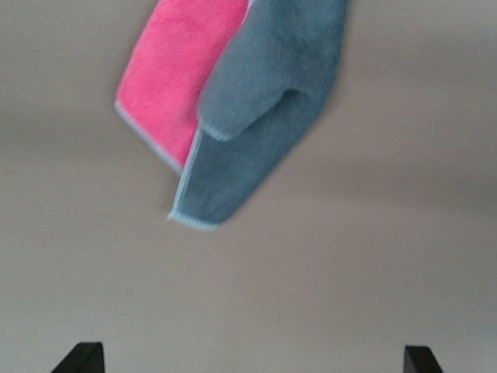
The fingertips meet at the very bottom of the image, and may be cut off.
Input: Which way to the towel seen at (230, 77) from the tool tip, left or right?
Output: I'm going with left.
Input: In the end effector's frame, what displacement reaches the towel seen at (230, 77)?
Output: It's 3.2 centimetres to the left, 10.3 centimetres up and 20.9 centimetres forward in the gripper's frame.
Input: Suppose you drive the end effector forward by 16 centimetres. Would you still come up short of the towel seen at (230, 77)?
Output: yes
